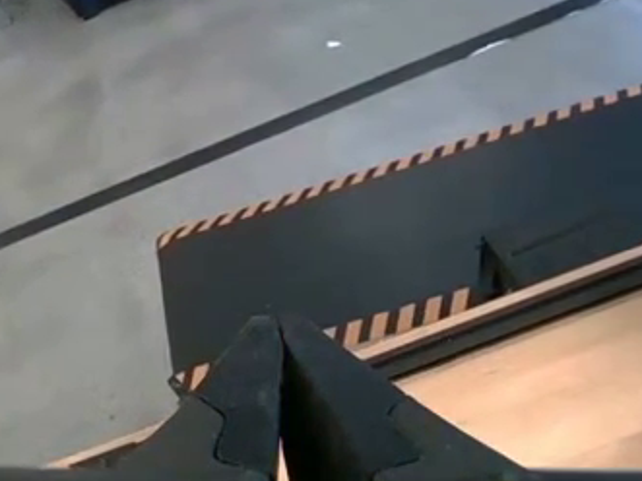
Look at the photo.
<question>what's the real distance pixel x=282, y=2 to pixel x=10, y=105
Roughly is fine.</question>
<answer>Close to 1.1 m.</answer>
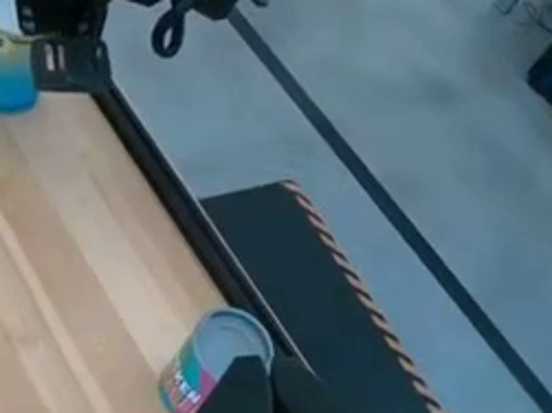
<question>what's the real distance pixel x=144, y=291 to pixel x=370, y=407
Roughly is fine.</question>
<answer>Close to 1.2 m.</answer>
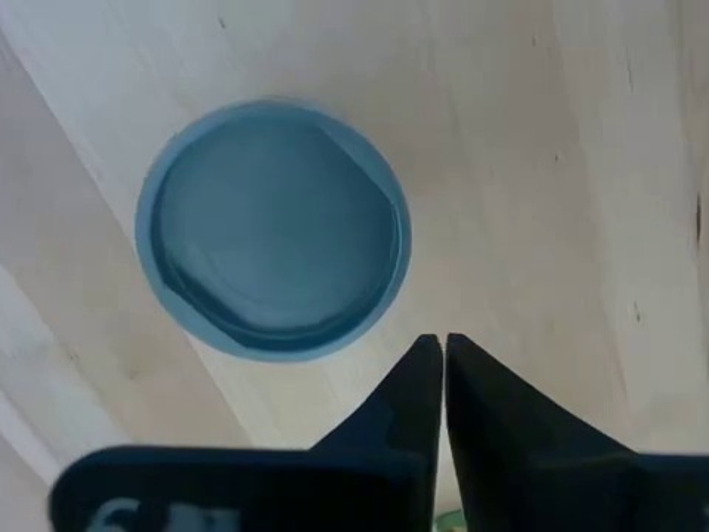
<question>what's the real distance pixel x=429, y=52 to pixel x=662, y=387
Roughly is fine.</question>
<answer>Close to 0.2 m.</answer>
